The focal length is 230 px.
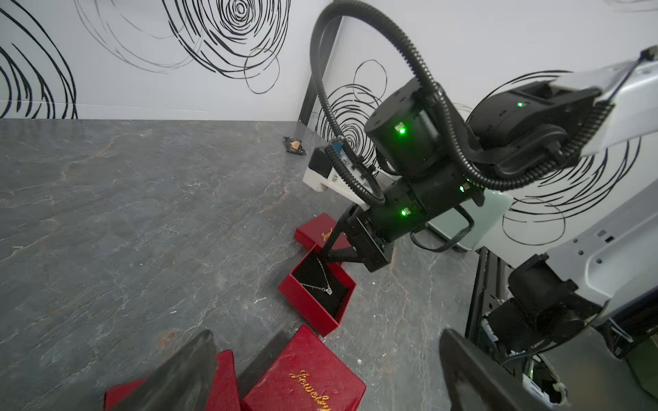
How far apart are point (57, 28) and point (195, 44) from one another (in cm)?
21.4

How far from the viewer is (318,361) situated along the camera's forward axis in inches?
8.98

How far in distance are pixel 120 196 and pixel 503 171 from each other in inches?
18.02

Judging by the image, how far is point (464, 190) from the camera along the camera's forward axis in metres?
0.217

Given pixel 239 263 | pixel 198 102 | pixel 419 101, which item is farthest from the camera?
pixel 198 102

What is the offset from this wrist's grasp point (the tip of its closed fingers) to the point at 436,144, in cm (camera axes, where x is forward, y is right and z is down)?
(10.2, 9.4, -10.1)

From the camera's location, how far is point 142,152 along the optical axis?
0.408 m

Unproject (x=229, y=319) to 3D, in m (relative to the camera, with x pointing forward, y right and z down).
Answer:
(0.260, -0.110, 0.119)

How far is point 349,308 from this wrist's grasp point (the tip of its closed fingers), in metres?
0.254

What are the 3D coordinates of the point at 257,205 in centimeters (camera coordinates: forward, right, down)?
(42.3, -12.7, -0.4)

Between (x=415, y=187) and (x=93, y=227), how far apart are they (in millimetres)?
379

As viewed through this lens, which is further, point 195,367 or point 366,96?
point 366,96

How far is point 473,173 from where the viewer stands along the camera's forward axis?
0.630ft

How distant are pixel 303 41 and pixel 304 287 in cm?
72.1

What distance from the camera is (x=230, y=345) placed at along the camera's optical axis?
243 millimetres

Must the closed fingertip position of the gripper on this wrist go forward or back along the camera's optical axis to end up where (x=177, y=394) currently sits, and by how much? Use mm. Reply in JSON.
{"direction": "back", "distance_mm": 24}

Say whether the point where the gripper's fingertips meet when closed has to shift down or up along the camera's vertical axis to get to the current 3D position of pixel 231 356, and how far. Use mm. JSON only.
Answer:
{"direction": "down", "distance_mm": 74}

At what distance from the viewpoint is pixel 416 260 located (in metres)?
0.483

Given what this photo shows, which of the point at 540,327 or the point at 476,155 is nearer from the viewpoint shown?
the point at 476,155

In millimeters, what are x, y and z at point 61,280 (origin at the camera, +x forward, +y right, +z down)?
(228, -264, 68)

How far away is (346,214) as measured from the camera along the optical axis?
0.286m

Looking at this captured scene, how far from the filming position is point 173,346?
0.223 m

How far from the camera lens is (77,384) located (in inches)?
7.19

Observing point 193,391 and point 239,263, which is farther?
point 239,263

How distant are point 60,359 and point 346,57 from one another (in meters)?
0.858

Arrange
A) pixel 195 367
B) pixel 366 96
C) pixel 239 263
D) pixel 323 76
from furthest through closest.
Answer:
pixel 323 76
pixel 366 96
pixel 239 263
pixel 195 367

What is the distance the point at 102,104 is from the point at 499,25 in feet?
2.829
